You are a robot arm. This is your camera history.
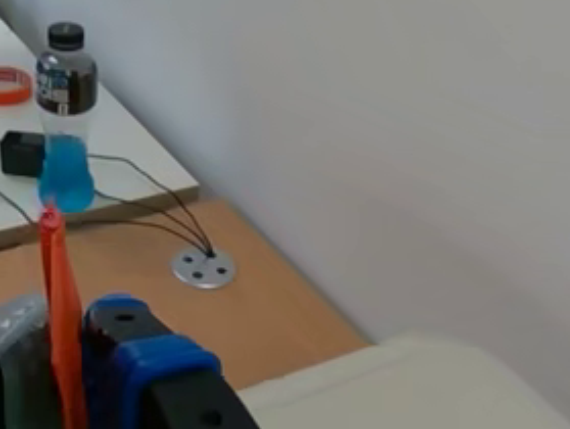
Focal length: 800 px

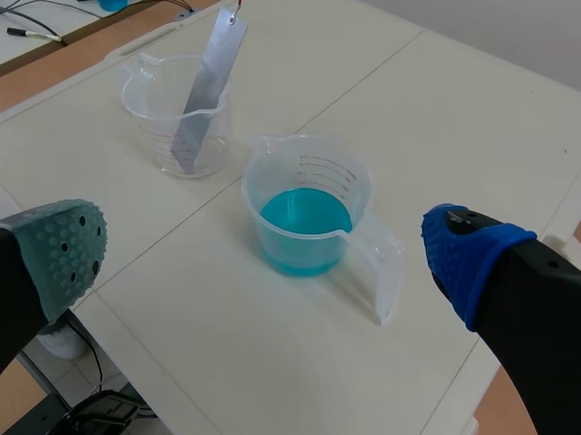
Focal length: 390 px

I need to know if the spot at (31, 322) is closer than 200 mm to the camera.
Yes
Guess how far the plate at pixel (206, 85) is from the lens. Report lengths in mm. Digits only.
349
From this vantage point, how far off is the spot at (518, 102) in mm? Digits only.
445
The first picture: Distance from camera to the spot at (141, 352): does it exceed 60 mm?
Yes
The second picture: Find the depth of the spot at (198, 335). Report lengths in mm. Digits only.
303
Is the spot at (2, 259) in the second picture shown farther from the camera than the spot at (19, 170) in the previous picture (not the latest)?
No
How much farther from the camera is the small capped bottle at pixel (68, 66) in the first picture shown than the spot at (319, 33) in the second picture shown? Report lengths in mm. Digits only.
329
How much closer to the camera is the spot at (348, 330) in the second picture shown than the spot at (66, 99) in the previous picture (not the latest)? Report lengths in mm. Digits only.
573
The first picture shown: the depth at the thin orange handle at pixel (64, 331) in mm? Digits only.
107
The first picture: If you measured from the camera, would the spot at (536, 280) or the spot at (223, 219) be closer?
spot at (536, 280)
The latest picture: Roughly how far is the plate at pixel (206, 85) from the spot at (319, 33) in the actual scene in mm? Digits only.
253
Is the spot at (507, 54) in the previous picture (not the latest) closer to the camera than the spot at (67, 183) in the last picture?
No
